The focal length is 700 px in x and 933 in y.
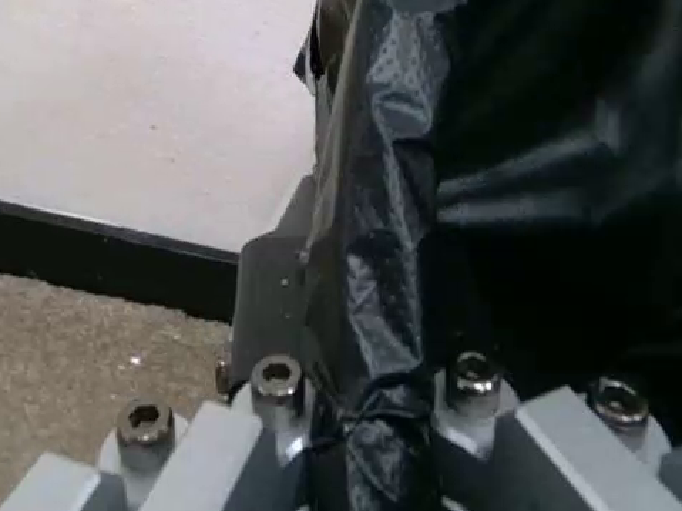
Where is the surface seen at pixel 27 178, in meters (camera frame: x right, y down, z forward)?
(-0.248, -0.045, 0.527)

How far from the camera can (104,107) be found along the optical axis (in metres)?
0.502

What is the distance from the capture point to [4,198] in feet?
1.749

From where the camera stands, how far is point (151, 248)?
0.556 m

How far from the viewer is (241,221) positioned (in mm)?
556

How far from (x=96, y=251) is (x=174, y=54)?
0.150m

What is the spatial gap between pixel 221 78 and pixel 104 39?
0.086 meters

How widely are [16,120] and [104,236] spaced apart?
0.097 metres

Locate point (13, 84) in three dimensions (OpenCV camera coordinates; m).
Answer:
(-0.243, -0.094, 0.489)

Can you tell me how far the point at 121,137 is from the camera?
51.5 centimetres

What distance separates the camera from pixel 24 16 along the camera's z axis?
46.4 centimetres

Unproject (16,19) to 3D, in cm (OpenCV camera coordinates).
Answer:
(-23.1, -12.5, 46.4)

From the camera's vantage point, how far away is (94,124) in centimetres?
50.8

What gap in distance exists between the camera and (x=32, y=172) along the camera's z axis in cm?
52.5

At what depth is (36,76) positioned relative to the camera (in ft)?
1.594
